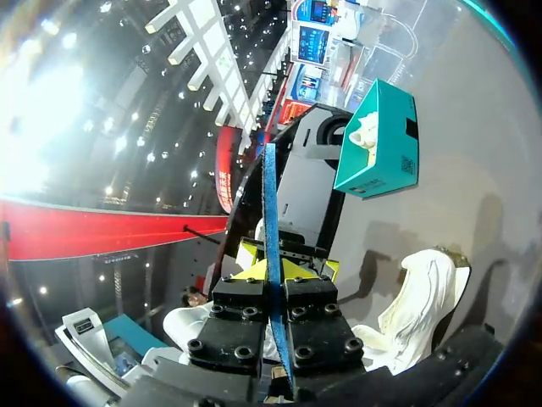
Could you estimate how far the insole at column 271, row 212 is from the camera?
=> Around 10.3 cm.
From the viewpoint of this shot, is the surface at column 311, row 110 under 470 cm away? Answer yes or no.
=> Yes.
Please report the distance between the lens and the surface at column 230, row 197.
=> Around 655.6 cm.
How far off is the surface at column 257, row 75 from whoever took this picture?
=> Around 676.3 cm.
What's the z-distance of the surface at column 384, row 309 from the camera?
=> Around 31.2 cm.
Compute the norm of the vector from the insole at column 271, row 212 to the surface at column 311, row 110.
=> Around 320.4 cm.
